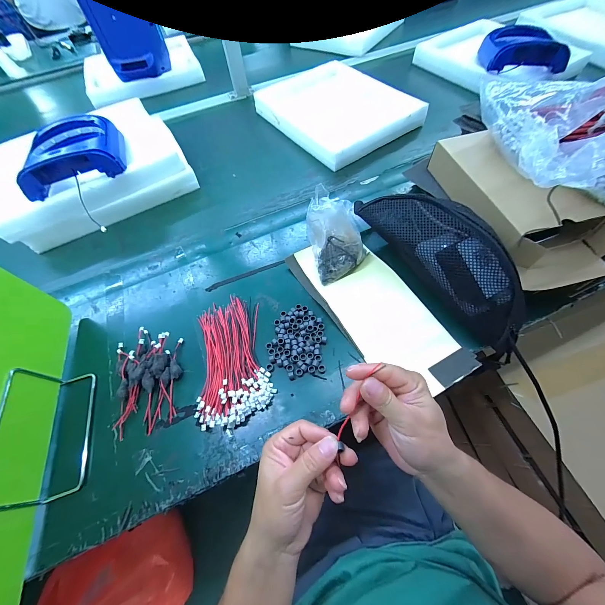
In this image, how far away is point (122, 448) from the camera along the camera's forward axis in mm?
335

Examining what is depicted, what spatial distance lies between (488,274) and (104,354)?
561 mm

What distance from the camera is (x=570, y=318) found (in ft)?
1.80

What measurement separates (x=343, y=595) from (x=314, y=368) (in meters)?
0.25

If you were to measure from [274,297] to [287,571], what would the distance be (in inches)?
12.58

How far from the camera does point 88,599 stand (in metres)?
0.58

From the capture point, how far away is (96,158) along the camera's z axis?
46.4 cm

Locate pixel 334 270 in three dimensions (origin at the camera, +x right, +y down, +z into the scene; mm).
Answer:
(51, -51, 417)

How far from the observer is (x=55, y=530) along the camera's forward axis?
0.984 ft

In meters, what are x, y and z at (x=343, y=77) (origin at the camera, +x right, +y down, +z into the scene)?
(0.111, -0.604, 0.703)

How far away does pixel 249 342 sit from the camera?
387mm

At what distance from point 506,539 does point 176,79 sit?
117.1 centimetres

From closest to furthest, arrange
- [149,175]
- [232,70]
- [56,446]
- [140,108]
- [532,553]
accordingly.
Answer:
[532,553], [56,446], [149,175], [140,108], [232,70]

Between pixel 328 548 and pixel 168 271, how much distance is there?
491 millimetres

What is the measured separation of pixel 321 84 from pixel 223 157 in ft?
1.12

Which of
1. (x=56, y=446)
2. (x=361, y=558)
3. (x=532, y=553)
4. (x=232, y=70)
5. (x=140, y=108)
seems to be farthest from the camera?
(x=232, y=70)

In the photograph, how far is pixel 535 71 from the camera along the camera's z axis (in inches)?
24.87

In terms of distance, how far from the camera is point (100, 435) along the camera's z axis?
346mm

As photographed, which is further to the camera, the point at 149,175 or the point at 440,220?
the point at 149,175

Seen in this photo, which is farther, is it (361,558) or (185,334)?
(185,334)

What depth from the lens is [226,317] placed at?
40.2 cm

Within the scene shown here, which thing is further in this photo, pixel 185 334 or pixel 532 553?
pixel 185 334

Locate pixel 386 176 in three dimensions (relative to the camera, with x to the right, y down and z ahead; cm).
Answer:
(17.6, -26.3, 54.9)
